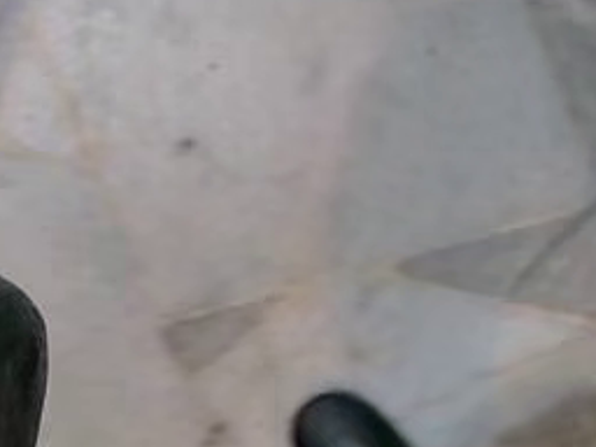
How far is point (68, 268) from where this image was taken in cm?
66.1

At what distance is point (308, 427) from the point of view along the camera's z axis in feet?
2.139

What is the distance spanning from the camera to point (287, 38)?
650 millimetres

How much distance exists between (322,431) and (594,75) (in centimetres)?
30.4

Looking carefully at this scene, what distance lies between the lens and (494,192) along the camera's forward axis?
650mm

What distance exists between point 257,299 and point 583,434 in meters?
0.244

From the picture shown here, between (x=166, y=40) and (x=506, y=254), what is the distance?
0.275 metres

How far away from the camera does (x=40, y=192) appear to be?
2.166 feet

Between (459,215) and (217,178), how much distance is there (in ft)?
0.551

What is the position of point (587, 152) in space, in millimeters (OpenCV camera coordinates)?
(196, -47, 647)

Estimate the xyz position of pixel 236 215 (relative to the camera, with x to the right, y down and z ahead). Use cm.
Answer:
(-4.3, -0.5, 65.6)

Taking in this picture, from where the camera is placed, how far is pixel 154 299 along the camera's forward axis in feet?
2.165

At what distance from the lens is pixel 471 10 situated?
64.5 cm

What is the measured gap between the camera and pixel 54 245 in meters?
0.661

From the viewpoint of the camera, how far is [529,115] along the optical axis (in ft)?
2.124

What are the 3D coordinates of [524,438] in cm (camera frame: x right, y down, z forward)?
(15.8, 15.0, 65.5)

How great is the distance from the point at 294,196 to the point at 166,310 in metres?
0.120

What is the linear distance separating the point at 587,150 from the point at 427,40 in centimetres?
13.2
